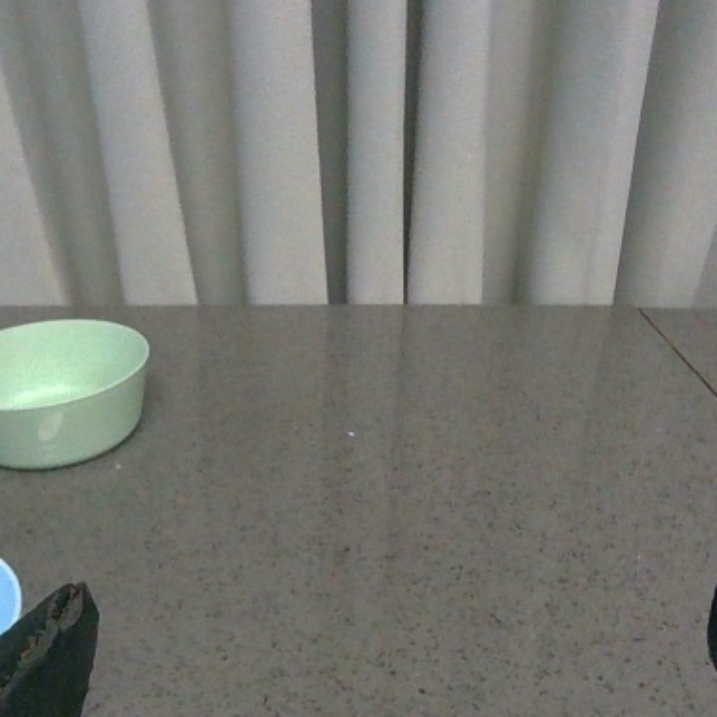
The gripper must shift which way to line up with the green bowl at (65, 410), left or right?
left
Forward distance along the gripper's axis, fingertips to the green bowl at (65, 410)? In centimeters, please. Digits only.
26.3
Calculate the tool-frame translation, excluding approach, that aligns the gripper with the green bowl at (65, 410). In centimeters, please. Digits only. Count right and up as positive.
-13.8, -11.6
